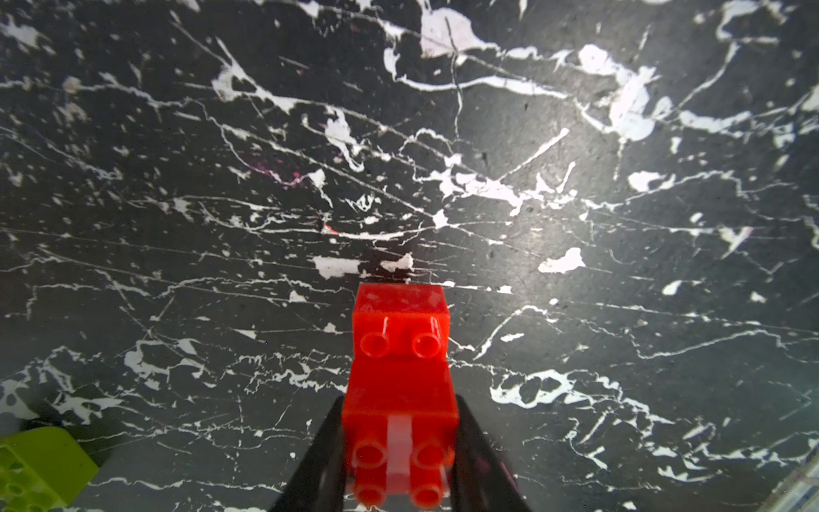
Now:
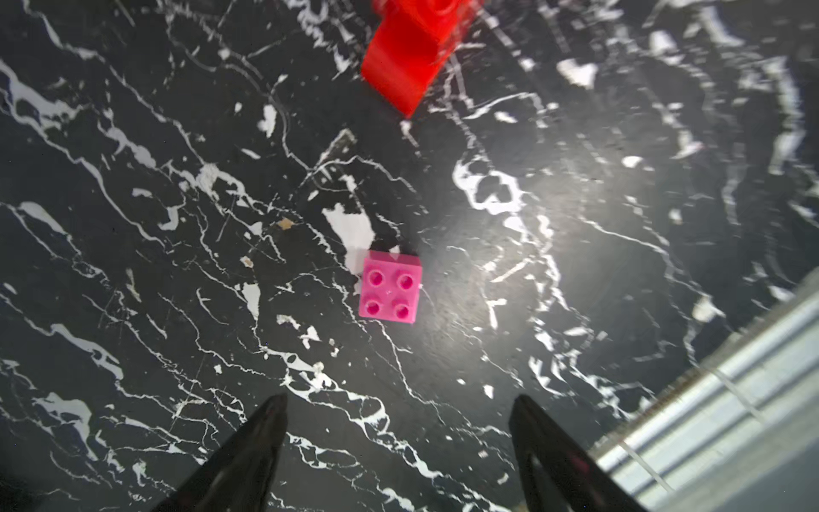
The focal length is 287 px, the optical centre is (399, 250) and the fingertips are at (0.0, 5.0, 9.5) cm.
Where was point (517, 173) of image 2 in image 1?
[553, 364]
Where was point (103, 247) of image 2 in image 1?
out of view
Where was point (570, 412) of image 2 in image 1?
[725, 484]
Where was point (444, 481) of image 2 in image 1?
out of view
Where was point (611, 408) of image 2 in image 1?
[773, 462]
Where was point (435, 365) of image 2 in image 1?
out of view
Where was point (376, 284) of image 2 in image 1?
out of view
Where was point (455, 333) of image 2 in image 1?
[568, 486]
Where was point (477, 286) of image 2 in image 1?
[568, 452]
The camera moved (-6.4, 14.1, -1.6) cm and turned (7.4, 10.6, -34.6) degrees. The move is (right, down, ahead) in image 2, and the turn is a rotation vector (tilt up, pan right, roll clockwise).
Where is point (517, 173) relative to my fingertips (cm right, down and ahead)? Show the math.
In image 1: (553, 364)
Lens distortion: small
With the camera's turn undone = (553, 364) rotated by (-7.4, -10.6, 34.6) degrees = (400, 455)
Parallax in y = 455 - 173 = 282 px
Pixels from centre = 455 - 250 = 205 px
Depth = (focal length × move down - pixels from centre × move ahead) / parallax = (287 × 14.1 - 205 × (-1.6)) / 282 = (4046.7 - (-328)) / 282 = 4374.7 / 282 = 15.5 cm
Right of the camera ≈ 6.4 cm
Down from the camera ≈ -3.9 cm
Offset = (right, down, depth) - fingertips = (6.4, -3.9, 15.5) - (0.0, 5.0, 9.5) = (6.4, -8.9, 6.0) cm
Between the fingers? no
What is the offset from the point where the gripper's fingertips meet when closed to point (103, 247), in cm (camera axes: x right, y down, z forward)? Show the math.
In image 1: out of view, so can't triangulate
Estimated depth ≈ 17.3 cm
Right of the camera = (x - centre x) × depth / focal length = (103 - 399) × 17.3 / 287 = -17.8 cm
Down from the camera = (y - centre y) × depth / focal length = (247 - 250) × 17.3 / 287 = -0.2 cm
Offset = (right, down, depth) - fingertips = (-17.8, -0.2, 17.3) - (0.0, 5.0, 9.5) = (-17.8, -5.2, 7.8) cm
Between the fingers? no
